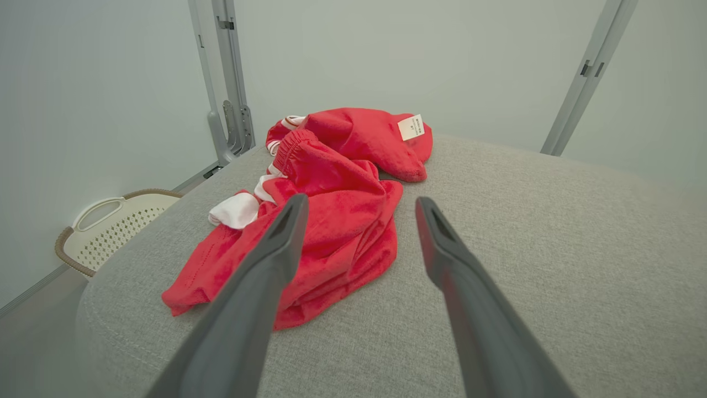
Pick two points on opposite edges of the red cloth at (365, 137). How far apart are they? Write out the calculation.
Physical size ≈ 21.3 cm
Endpoints: (286, 118), (431, 153)
Apparent size = sqrt((431 - 286)^2 + (153 - 118)^2) = 149 px
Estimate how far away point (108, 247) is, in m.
0.575
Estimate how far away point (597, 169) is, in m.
0.411
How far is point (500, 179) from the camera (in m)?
0.350
